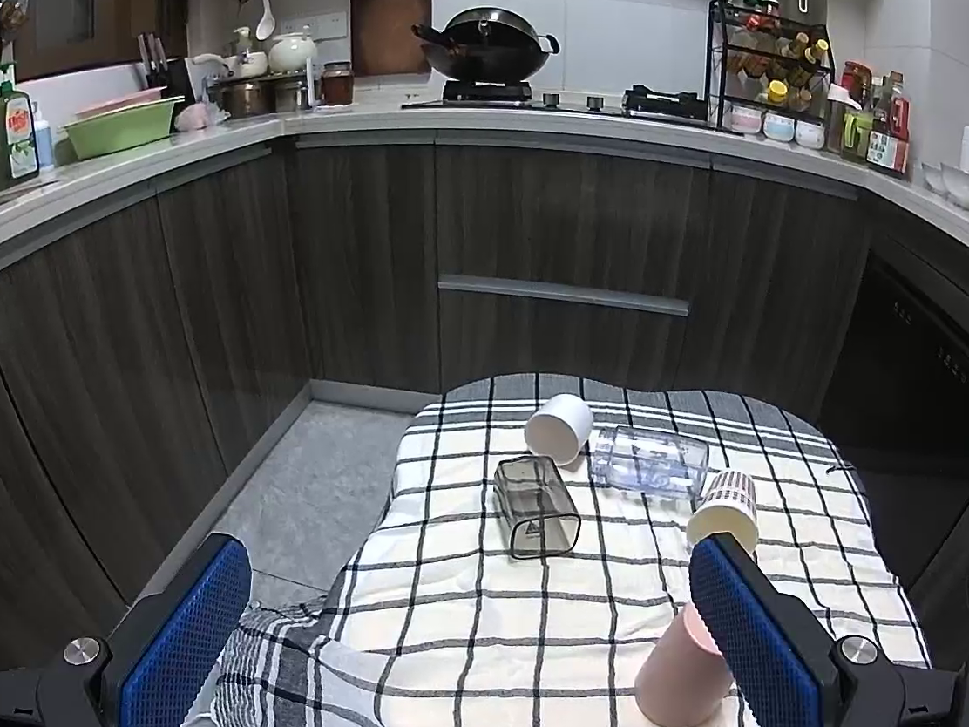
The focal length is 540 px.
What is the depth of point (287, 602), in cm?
98.5
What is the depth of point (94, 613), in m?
0.718
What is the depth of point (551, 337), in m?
1.272
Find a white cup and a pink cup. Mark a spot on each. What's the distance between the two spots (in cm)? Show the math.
White cup: at (555, 433), depth ≈ 59.3 cm
Pink cup: at (681, 685), depth ≈ 31.2 cm
Offset across the image ≈ 16.4 cm
Depth offset = 59.3 - 31.2 = 28.1 cm
Distance = sqrt(offset across the image^2 + depth offset^2) = sqrt(16.4^2 + 28.1^2) = 32.5 cm
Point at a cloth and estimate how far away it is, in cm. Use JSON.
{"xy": [439, 716], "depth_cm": 35.3}
